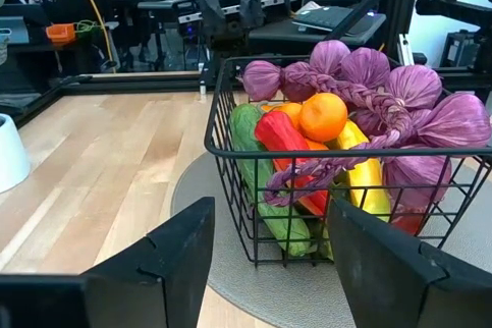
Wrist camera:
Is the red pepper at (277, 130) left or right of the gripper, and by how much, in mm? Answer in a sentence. The off-center distance of the red pepper at (277, 130) from the gripper centerline is 18 millimetres to the right.
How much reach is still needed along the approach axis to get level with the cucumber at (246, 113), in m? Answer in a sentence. The axial distance from the jaws to the cucumber at (246, 113) is 0.213 metres.
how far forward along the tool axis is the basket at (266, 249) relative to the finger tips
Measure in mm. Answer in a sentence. Along the gripper's pointing direction, the basket at (266, 249) lies ahead of the fingertips by 159 millimetres.
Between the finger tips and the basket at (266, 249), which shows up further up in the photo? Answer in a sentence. In the photo, the finger tips appear further up.
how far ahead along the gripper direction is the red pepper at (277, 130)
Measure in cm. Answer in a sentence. In the pointing direction, the distance still to close between the jaws and the red pepper at (277, 130) is 16.7 centimetres.
